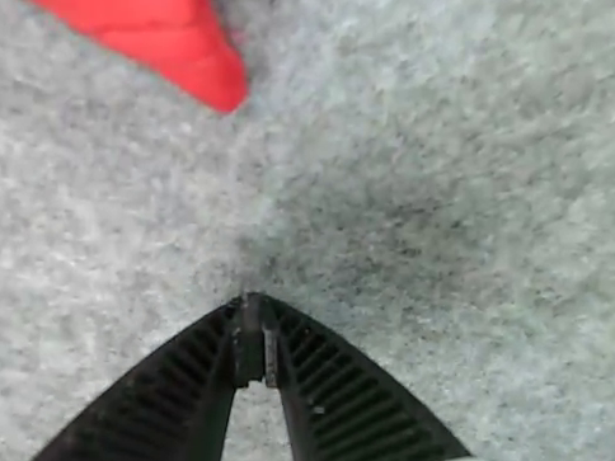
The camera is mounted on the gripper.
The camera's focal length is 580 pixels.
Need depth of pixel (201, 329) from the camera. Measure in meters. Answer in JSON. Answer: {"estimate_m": 0.111}
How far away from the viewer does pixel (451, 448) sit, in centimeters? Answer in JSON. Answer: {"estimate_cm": 8.6}
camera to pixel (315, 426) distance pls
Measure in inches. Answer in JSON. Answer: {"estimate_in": 3.5}
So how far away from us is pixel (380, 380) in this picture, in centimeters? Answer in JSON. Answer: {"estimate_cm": 9.9}
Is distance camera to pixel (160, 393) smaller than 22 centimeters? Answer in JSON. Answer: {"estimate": true}
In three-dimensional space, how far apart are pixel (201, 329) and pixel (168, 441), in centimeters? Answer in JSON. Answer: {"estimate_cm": 2.7}
